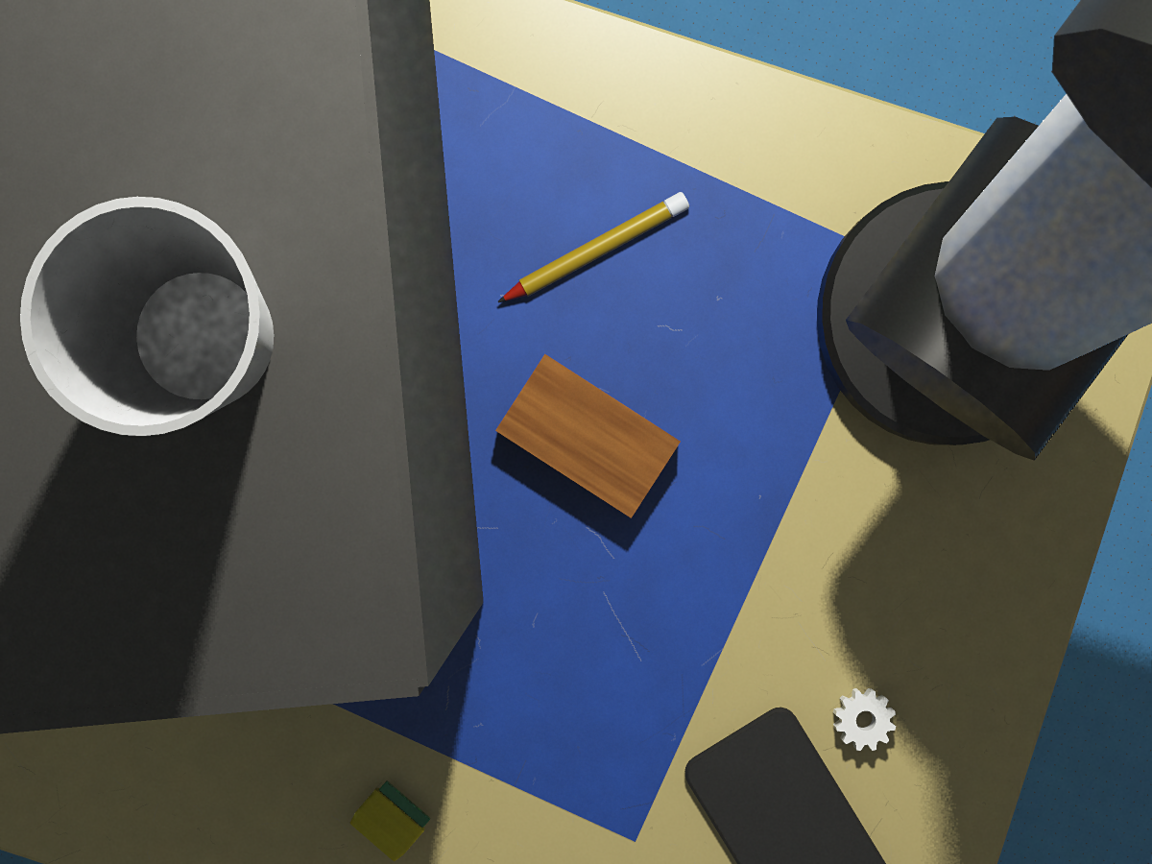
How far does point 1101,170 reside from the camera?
2.013ft

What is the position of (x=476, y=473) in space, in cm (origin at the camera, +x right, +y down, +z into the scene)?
(-5.4, 2.3, 123.0)

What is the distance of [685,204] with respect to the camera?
1222 millimetres

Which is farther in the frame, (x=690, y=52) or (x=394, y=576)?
(x=690, y=52)

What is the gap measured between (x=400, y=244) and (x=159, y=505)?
136 millimetres

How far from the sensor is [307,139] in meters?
0.772

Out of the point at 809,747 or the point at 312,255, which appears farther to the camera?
the point at 809,747

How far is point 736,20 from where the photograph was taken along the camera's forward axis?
1.955 metres

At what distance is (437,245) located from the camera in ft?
3.555

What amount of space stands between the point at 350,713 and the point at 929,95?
953 mm

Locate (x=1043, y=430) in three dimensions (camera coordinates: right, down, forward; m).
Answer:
(0.208, -0.001, 1.003)

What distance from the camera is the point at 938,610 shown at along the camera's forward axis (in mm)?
1230

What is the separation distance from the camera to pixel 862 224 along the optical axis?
3.933ft

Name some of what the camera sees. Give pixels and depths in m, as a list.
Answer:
- pen [598, 247]: 1.221 m
- block [588, 436]: 1.202 m

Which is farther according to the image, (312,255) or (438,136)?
(438,136)

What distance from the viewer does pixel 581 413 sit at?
1.203 metres

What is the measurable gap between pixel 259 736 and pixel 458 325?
0.249m

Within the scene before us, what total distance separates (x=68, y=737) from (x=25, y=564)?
0.482 m
